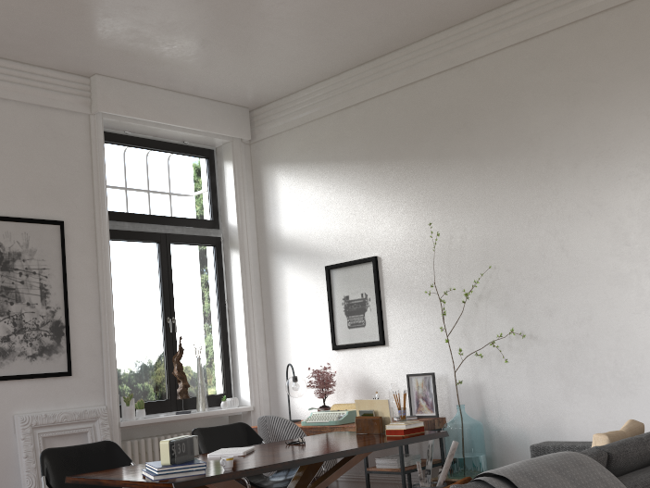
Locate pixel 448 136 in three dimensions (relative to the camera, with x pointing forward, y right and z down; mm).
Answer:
(7037, 1047, -908)

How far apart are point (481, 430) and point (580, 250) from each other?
61.7 inches

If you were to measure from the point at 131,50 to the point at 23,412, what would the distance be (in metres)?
3.10

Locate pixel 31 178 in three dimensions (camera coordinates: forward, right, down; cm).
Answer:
(686, -247, -55)

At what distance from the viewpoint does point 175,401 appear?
785 centimetres

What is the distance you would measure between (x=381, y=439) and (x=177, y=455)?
1570 mm

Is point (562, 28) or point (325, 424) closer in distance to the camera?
point (562, 28)

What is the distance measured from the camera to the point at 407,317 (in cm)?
723

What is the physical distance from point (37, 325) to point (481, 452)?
3705 millimetres

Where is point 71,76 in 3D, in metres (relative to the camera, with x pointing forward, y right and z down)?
(7.26, -2.24, -1.48)

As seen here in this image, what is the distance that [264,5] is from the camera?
631 cm

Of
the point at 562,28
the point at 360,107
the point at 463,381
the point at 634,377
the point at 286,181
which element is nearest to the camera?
the point at 634,377

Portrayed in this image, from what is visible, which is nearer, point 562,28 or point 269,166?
point 562,28

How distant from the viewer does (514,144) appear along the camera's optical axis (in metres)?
6.60

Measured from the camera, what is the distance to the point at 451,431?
6.34 metres

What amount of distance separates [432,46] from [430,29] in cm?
17

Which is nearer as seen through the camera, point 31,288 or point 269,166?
point 31,288

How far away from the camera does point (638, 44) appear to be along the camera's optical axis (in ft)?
19.6

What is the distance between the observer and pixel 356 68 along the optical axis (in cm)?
776

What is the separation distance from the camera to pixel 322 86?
26.4 ft

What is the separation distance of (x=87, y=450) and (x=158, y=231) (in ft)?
10.4

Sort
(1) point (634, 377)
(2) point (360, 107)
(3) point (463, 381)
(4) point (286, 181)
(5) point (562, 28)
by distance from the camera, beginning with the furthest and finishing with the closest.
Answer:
(4) point (286, 181)
(2) point (360, 107)
(3) point (463, 381)
(5) point (562, 28)
(1) point (634, 377)

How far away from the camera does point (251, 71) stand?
765 cm
